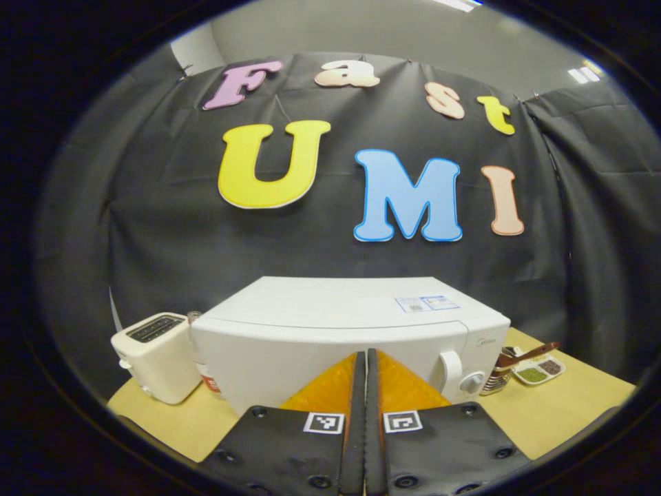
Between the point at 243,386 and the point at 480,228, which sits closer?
the point at 243,386

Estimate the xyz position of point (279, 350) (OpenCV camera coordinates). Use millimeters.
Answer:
(-61, 128, 219)

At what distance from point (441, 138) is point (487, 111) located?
0.436m

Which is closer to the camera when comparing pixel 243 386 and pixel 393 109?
pixel 243 386

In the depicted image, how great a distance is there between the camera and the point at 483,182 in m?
0.626

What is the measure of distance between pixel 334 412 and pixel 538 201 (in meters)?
1.099

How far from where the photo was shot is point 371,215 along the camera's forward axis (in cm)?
60.8

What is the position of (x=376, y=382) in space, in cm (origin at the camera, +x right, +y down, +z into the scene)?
(2.1, 8.2, 9.5)

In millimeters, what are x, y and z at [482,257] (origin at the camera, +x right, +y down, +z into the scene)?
(510, 34, 617)

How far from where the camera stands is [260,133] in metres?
0.597

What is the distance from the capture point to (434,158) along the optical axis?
0.621 m

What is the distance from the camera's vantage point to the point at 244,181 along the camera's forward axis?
0.583 m

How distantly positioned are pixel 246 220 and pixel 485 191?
0.798 metres

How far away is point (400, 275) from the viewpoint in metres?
0.623

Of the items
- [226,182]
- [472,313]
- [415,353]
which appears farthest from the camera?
[226,182]

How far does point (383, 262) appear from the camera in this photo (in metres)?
0.621

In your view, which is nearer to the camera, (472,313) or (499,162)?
(472,313)

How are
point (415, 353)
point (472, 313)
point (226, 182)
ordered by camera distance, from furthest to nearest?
point (226, 182) → point (472, 313) → point (415, 353)

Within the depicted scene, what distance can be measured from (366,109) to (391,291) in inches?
26.51

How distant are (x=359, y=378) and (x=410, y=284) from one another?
0.357 m

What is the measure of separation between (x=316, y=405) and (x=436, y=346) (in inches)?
7.46

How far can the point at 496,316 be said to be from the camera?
22.2cm

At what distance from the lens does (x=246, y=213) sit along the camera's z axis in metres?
0.584
